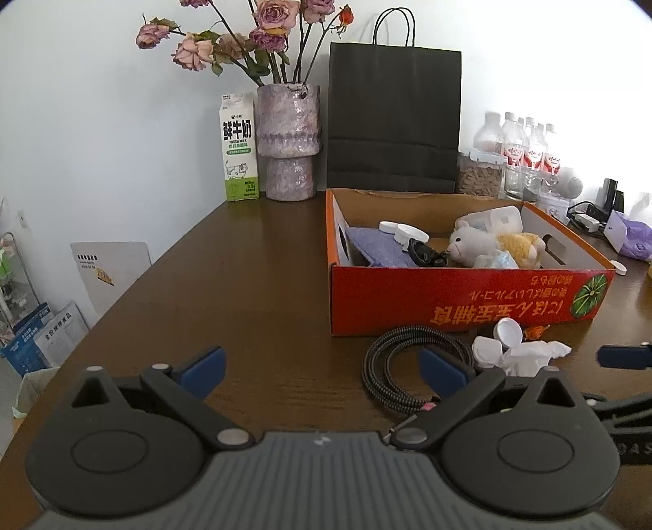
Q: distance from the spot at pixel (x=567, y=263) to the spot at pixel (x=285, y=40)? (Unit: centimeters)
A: 55.0 centimeters
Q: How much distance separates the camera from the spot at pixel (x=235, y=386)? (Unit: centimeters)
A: 21.7 centimeters
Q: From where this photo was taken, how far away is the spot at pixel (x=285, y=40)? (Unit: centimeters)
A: 40.0 centimeters
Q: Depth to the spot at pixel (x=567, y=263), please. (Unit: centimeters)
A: 31.0 centimeters
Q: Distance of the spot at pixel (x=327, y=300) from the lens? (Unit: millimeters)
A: 314 millimeters
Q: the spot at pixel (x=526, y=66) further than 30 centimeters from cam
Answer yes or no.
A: yes
